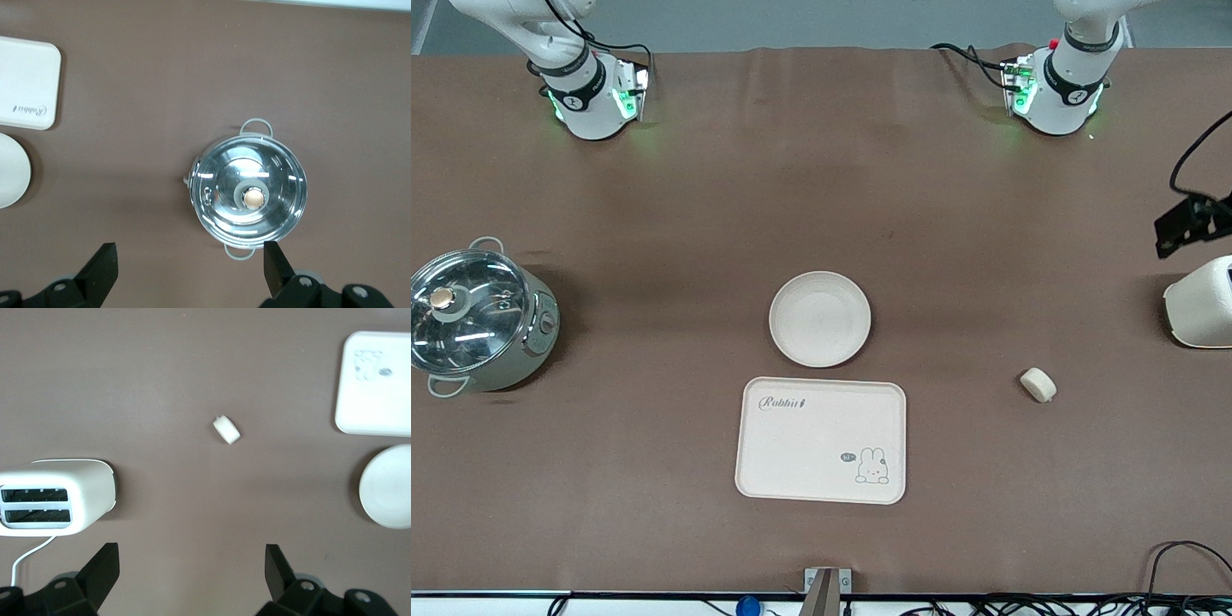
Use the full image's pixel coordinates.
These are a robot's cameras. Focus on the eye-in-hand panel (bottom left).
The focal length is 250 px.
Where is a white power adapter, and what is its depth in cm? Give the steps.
Pixel: (226, 429)
Edges: (217, 416), (235, 440)
Span in pixels = √((235 - 217)² + (440 - 416)²) = 30 px
Real span ≈ 6.9 cm
Depth = focal length × real span / span in pixels = 250 × 6.9 / 30 = 57.5 cm
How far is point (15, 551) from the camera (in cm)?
66.3
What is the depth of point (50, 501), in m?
0.485
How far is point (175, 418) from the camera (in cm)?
59.1
